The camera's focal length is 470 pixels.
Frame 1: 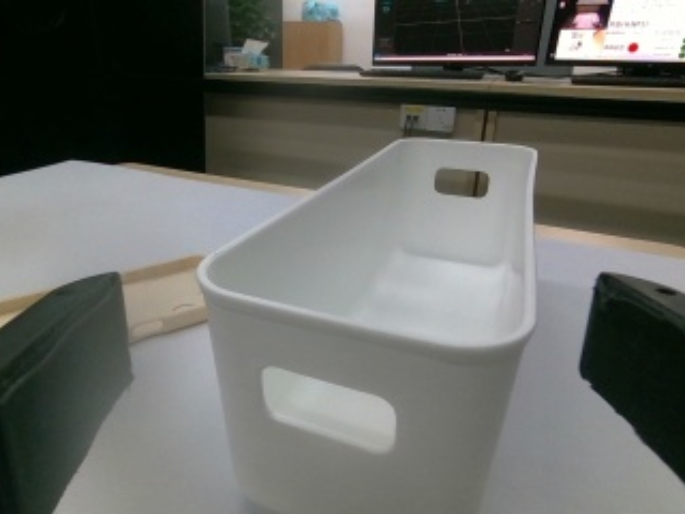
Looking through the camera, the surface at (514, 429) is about 0.22 m away.
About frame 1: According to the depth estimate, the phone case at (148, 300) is 0.31 m from the camera.
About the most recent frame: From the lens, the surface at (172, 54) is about 1.38 m away.
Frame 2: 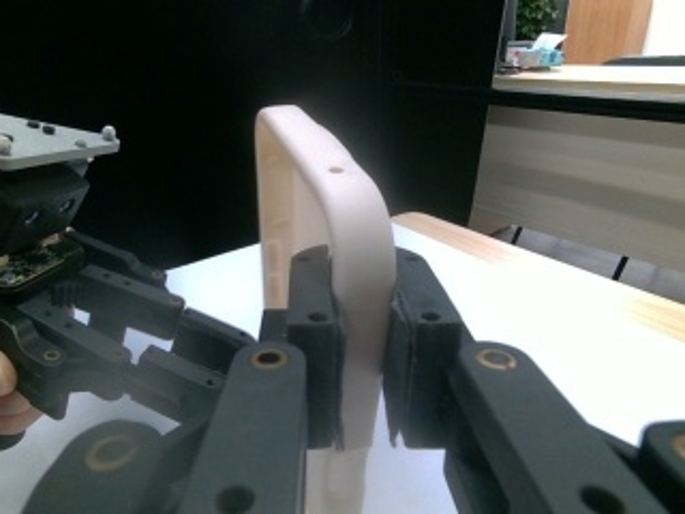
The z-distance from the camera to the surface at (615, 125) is 1.36 m.
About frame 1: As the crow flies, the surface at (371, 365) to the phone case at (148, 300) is 0.24 m.
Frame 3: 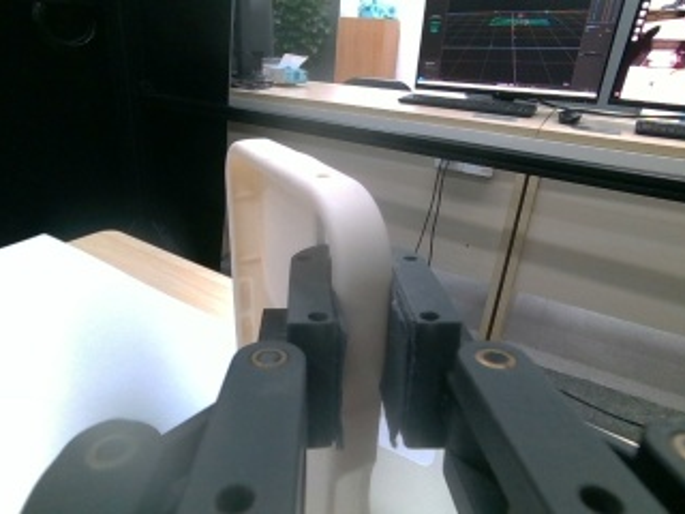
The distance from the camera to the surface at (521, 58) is 1.52 m.
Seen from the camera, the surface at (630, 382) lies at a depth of 1.50 m.
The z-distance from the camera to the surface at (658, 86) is 1.36 m.
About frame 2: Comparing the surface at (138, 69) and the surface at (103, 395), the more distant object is the surface at (138, 69).
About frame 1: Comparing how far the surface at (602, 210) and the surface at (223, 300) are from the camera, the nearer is the surface at (223, 300).
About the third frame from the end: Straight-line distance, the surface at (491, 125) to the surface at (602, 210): 0.42 m.
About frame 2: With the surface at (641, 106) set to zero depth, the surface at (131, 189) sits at 0.23 m.
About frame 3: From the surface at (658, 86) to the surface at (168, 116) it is 1.44 m.
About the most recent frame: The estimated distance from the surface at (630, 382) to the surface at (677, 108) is 0.82 m.
